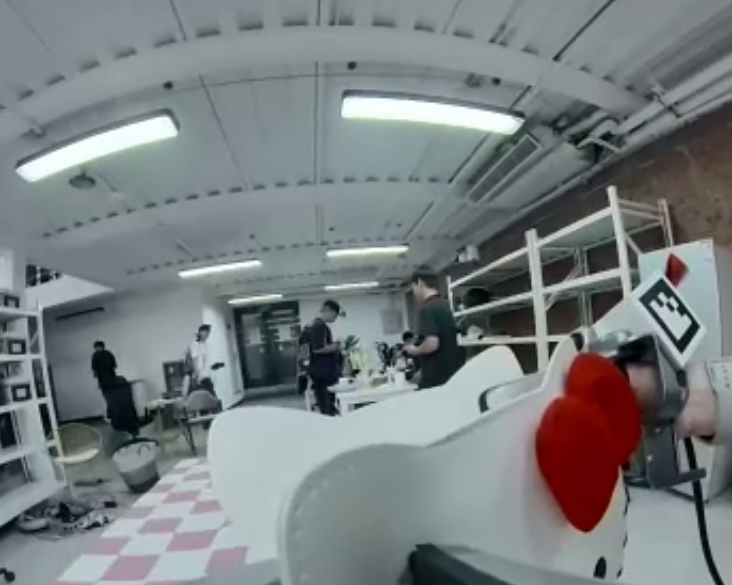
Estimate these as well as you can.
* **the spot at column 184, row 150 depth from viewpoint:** 105 in.
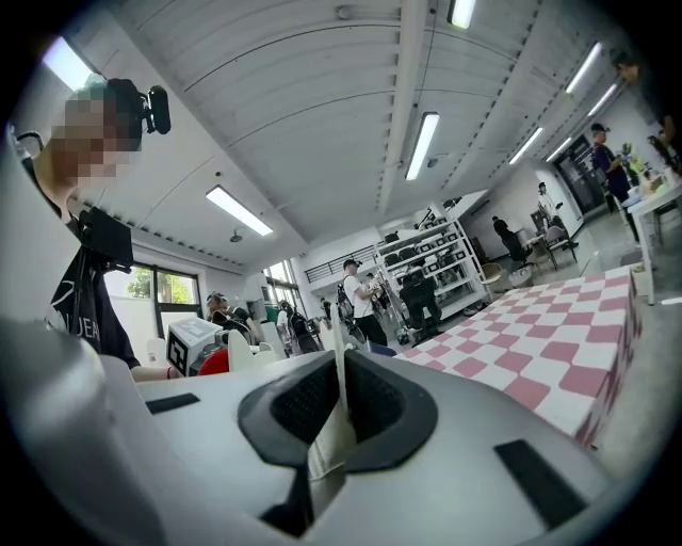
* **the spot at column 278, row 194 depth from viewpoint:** 88 in.
